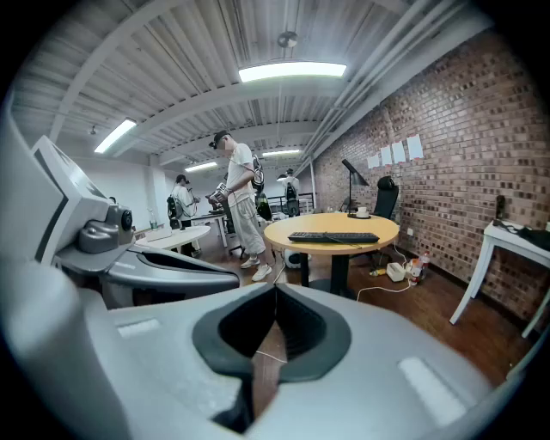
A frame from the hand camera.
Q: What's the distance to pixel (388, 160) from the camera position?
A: 159 cm
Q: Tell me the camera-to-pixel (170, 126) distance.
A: 215 cm
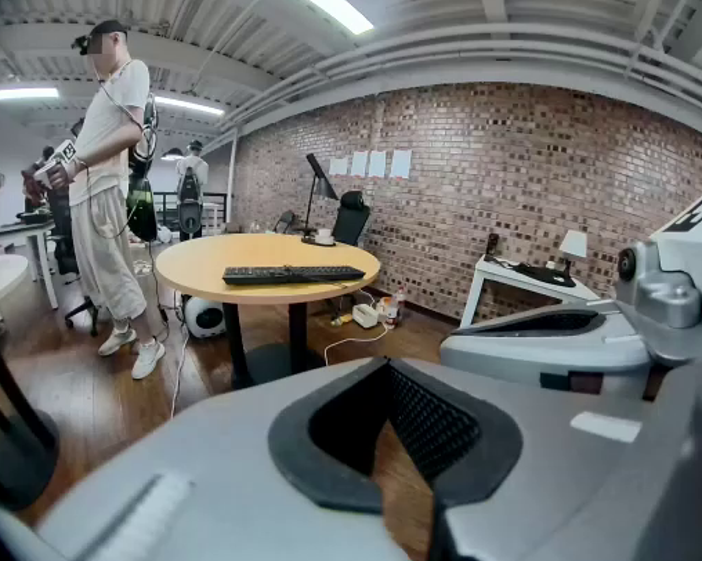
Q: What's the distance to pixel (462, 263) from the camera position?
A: 178 cm
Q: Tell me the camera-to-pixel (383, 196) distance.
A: 215 cm
